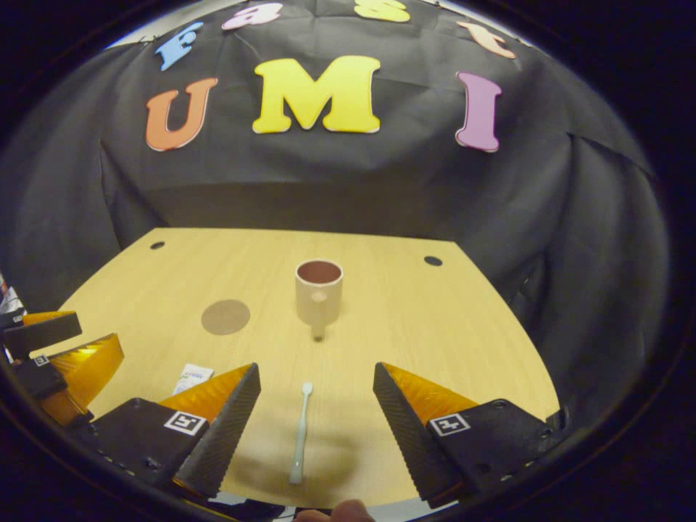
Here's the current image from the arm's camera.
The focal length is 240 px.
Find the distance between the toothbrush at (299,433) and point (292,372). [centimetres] around 10.7 centimetres
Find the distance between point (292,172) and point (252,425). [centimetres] around 65.9 centimetres
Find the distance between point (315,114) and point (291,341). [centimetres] around 62.6 centimetres
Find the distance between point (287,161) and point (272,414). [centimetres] around 65.8 centimetres
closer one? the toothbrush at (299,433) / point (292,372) the toothbrush at (299,433)
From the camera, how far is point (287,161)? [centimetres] around 59.0 centimetres
